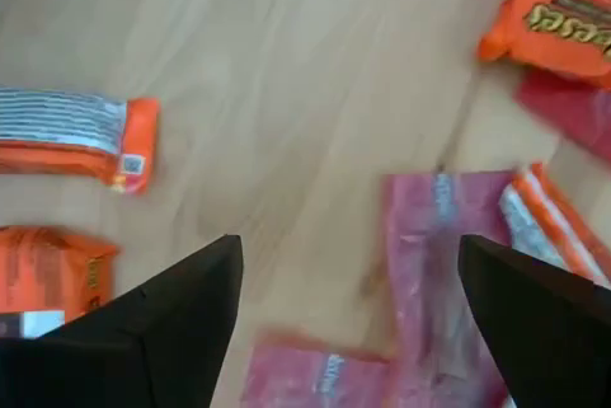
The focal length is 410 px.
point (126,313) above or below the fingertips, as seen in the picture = Below.
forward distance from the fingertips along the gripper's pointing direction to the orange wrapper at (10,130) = 2 in.
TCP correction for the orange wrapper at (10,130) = Left: 5 in, then up: 1 in.
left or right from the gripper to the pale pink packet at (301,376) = Left.
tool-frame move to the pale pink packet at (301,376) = Left: 1 in, then down: 3 in, then forward: 2 in.
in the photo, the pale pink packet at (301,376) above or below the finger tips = Below.
